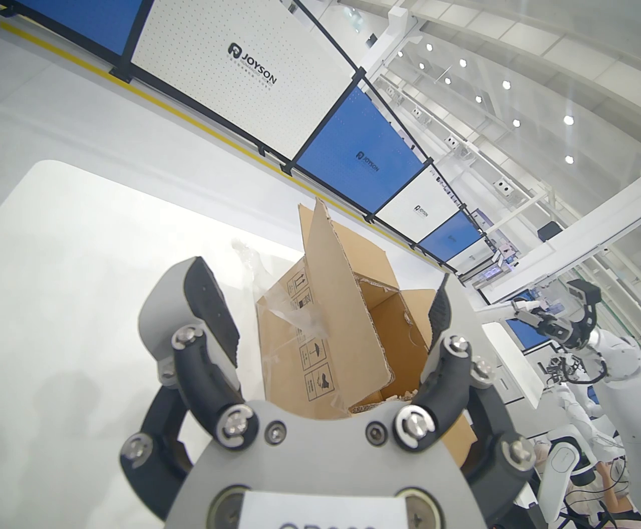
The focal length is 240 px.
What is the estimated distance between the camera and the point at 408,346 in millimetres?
534

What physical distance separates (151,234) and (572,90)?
6589 mm

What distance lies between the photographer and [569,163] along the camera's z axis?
4.781 meters

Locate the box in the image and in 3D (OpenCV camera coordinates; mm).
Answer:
[320,320], at (-7, 70, 301)

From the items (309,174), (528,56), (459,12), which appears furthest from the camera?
(459,12)

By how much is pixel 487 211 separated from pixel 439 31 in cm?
442.2

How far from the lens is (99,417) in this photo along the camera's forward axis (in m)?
0.240

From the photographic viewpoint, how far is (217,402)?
6.5 centimetres

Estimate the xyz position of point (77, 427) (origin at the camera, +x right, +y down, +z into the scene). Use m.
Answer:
(-0.257, 0.167, 0.222)

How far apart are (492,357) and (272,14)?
2.407 meters

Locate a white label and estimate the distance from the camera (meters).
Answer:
(320, 511), 0.044 meters

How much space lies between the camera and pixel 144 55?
156.3cm

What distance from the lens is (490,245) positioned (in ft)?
15.084

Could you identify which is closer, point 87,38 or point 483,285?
point 87,38

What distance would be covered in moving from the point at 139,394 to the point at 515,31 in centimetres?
696.3

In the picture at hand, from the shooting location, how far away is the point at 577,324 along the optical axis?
48.4 cm

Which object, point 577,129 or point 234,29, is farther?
point 577,129

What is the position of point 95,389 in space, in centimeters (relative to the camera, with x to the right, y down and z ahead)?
(-25.9, 14.0, 25.0)

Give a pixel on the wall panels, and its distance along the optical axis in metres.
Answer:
(241, 65), 1.774 metres

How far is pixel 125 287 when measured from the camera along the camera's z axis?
1.084ft
